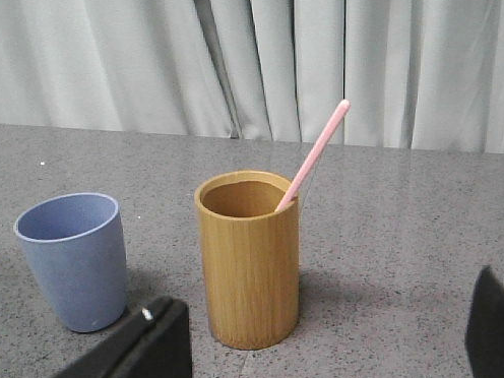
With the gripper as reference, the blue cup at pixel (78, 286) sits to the left.
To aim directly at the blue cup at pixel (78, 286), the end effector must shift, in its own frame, down.
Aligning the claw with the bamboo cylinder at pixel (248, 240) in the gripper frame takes 2 in left and 4 in down.
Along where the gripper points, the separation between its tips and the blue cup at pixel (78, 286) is 10 in.
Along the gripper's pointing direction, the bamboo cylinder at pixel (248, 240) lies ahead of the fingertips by 9 in.
